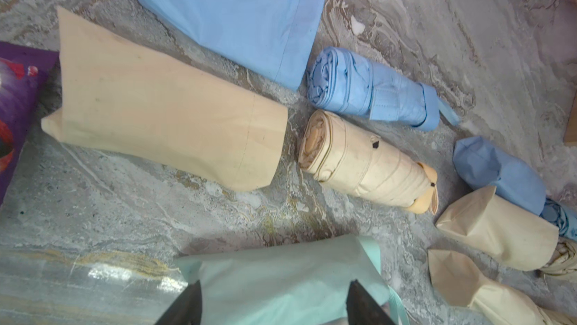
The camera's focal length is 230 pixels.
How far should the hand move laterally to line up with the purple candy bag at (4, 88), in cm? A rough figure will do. 17 centimeters left
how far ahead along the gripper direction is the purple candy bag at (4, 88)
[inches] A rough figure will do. 3 inches
